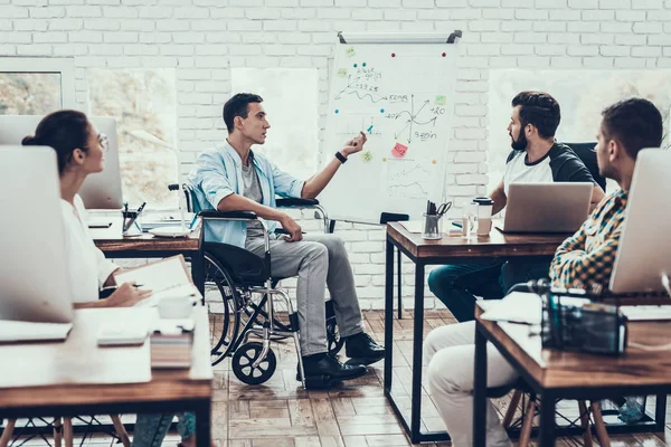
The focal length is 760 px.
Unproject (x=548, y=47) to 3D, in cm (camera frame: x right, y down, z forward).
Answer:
(123, -102, 439)

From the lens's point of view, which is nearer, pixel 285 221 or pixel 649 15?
pixel 285 221

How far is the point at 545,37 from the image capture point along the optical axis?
438cm

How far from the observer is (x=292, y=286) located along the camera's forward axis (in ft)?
14.8

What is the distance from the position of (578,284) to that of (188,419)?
1.06 m

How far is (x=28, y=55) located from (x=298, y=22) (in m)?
1.49

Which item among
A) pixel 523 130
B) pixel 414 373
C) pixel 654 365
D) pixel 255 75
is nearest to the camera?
pixel 654 365

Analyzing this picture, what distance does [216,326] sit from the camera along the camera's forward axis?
165 inches

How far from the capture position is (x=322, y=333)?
10.7ft

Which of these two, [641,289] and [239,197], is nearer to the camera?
[641,289]

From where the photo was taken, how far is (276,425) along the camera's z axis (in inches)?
112

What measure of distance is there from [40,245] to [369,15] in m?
3.18

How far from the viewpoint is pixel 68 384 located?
1.30 metres

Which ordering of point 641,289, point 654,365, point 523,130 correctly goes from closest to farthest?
point 654,365, point 641,289, point 523,130

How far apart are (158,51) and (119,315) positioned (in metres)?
2.86

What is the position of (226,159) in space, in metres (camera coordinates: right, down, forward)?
(-0.49, -0.29, 3.41)

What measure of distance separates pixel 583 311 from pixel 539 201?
1.31 m

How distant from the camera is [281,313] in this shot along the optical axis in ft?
14.6

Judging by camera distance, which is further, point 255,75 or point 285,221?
point 255,75

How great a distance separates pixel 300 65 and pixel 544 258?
2155mm

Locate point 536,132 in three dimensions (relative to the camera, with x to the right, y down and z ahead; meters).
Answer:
(0.83, -0.38, 3.15)

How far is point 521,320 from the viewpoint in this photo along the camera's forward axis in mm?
1615

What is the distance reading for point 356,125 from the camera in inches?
155
